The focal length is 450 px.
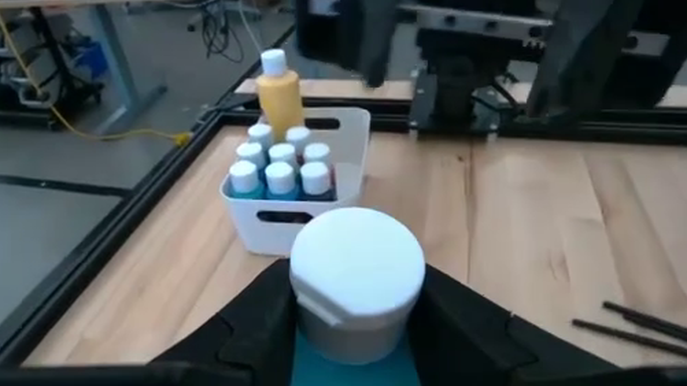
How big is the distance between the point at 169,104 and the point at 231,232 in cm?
256.5

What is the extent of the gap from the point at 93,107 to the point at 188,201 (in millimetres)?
2754

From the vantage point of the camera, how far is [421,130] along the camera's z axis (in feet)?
2.140

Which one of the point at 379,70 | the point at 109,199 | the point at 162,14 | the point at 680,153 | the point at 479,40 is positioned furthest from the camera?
the point at 162,14

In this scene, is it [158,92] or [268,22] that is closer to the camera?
[158,92]

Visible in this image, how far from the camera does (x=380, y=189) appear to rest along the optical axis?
1.851 feet

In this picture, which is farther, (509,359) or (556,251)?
(556,251)

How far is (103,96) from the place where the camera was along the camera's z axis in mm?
2956

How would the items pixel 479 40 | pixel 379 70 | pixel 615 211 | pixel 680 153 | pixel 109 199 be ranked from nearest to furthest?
pixel 379 70 < pixel 479 40 < pixel 615 211 < pixel 680 153 < pixel 109 199

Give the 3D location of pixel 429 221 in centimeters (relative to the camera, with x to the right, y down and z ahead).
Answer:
(9.6, 3.2, 51.0)

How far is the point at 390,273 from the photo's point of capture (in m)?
0.086

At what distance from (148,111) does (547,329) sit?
279.7 cm

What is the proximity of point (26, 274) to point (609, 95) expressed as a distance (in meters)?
2.002

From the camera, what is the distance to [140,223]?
0.534 m

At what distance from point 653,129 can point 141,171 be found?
6.991 ft

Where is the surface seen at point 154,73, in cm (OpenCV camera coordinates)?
(-141.9, -89.8, 324.2)

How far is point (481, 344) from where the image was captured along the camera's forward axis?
66 millimetres

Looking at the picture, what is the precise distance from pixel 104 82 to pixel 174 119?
83.4 centimetres

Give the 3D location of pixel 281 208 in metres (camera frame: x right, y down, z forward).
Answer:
(-0.060, 0.015, 0.427)

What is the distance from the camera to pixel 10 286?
1591 mm

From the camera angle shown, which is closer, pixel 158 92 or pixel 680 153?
pixel 680 153

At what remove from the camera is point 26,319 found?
0.399m

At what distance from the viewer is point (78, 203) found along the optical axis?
200.2cm
